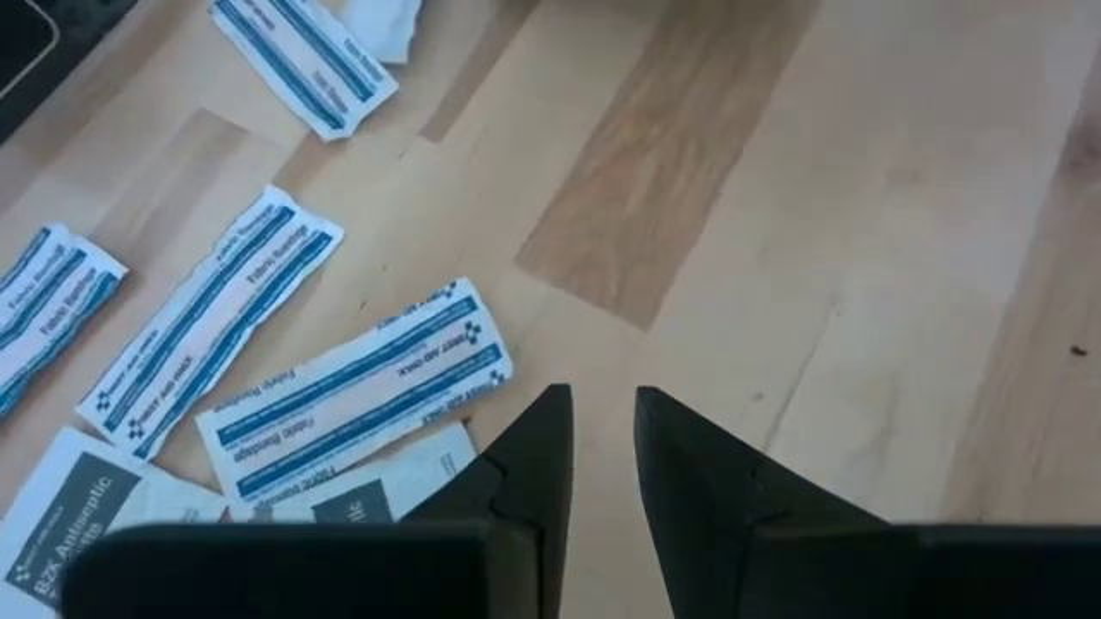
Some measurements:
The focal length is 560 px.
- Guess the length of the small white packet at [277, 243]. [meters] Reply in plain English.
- Approximately 0.087 meters.
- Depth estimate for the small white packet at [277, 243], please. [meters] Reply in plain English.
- It's 0.178 meters away.
